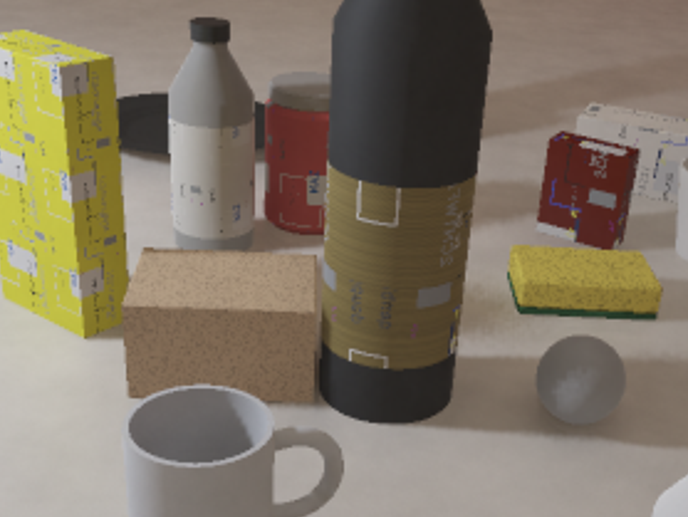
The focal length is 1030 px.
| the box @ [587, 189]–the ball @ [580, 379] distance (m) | 0.32 |
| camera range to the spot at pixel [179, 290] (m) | 0.64 |
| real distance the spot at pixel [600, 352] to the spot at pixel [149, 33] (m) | 1.10 |
